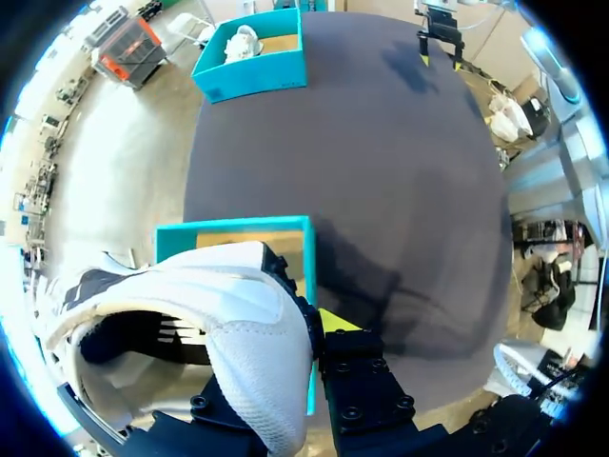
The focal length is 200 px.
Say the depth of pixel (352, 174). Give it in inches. 17.1 inches
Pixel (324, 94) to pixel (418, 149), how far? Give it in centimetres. 29.3 centimetres
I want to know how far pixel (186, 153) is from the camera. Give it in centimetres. 137.9 centimetres
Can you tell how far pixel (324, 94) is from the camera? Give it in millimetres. 458 millimetres
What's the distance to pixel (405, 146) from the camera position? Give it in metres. 0.428 metres
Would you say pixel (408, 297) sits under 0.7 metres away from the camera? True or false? true
